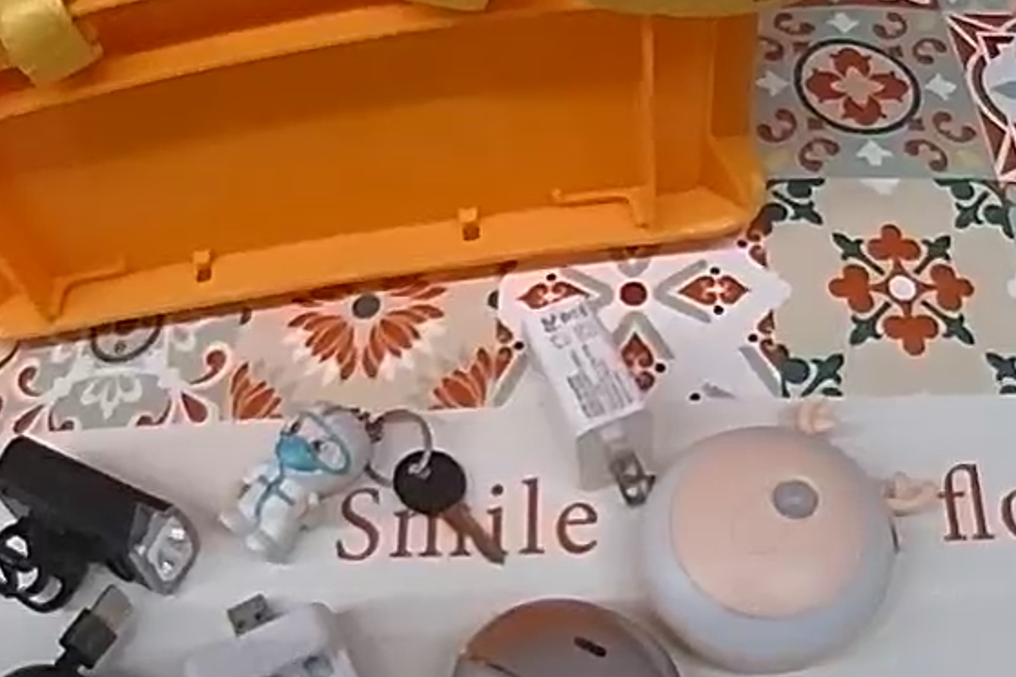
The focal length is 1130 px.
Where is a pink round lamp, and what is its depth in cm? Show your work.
Pixel: (772, 548)
Endpoints: (641, 549), (896, 549)
Apparent span = 896 - 641 = 255 px
Real span ~ 7.0 cm
Distance = focal length * real span / apparent span = 1130 * 7.0 / 255 = 31.0 cm
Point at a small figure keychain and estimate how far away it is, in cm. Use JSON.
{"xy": [299, 485], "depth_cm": 33.2}
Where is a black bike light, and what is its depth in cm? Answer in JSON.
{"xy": [86, 521], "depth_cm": 32.0}
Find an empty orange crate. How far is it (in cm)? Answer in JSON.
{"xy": [323, 39], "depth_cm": 27.8}
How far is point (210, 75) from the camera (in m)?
0.299
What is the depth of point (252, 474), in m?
0.355
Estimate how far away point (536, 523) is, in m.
0.340
